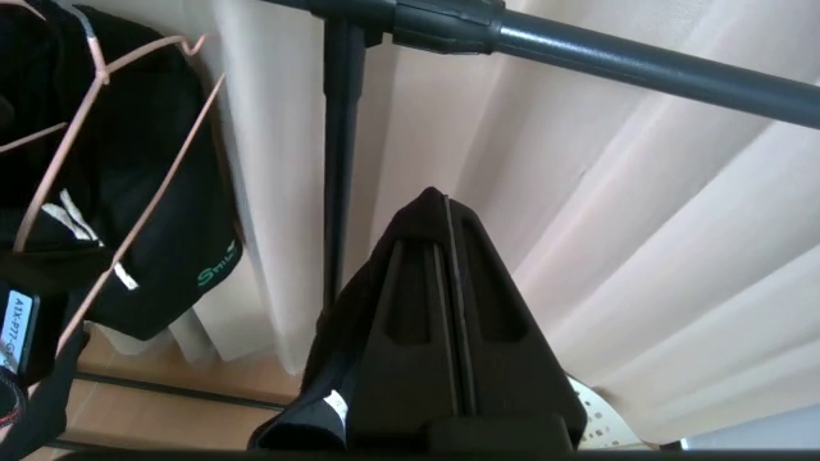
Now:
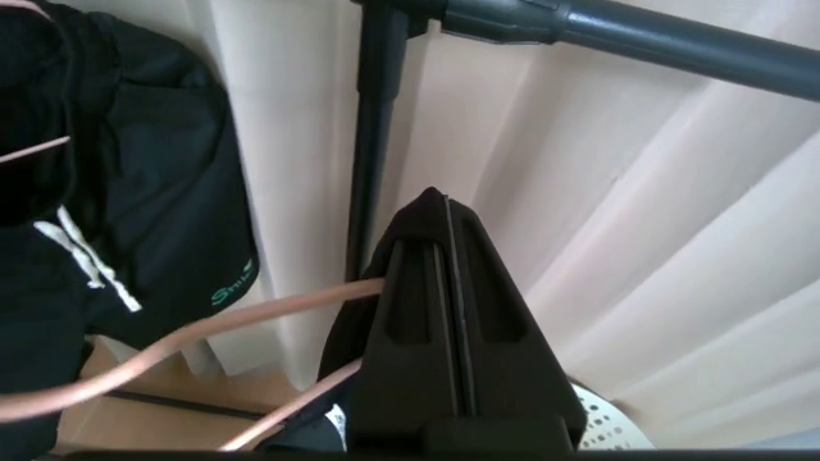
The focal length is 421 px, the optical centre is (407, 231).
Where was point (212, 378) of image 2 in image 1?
[207, 363]
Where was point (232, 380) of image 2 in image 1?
[227, 366]
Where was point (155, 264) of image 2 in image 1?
[149, 250]
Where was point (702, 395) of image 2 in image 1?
[678, 380]
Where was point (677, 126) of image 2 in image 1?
[641, 122]
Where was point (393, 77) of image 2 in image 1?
[356, 81]
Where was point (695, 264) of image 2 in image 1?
[664, 254]
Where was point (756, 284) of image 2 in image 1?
[723, 274]
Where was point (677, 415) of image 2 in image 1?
[655, 400]
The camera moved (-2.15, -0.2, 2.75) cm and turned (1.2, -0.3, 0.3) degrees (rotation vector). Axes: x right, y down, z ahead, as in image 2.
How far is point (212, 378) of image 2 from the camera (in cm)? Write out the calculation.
Match in image 1: (207, 363)
Lens distortion: small
With the camera's turn undone = (207, 363) rotated by (-1.2, 0.3, -0.3) degrees = (209, 373)
Parallax in y = 373 - 378 = -5 px, too small to triangulate
Depth by eye ≈ 121.2 cm
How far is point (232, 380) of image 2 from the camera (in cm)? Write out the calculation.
Match in image 1: (227, 366)
Lens distortion: small
With the camera's turn undone = (227, 366) rotated by (-1.2, 0.3, -0.3) degrees = (229, 376)
Parallax in y = 376 - 380 = -4 px, too small to triangulate
Depth by eye ≈ 121.5 cm
